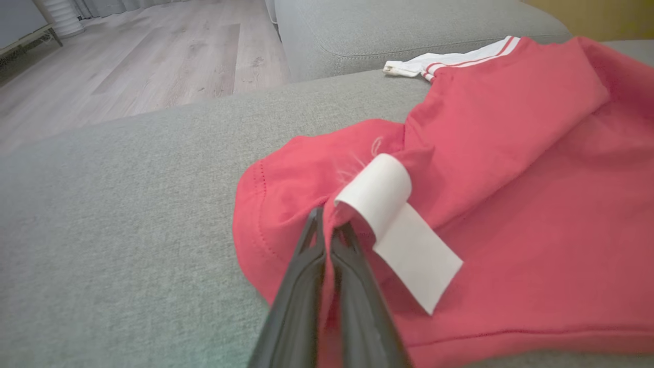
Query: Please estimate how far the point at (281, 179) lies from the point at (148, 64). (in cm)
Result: ~175.1 cm
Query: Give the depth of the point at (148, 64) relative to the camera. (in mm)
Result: I'd estimate 1377 mm.
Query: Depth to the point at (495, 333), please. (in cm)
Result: I'd estimate 8.5 cm.
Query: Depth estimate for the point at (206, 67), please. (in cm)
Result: Somewhere near 127.8 cm.
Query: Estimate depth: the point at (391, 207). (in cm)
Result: Estimated at 8.5 cm.
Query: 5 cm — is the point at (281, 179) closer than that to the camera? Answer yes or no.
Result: No
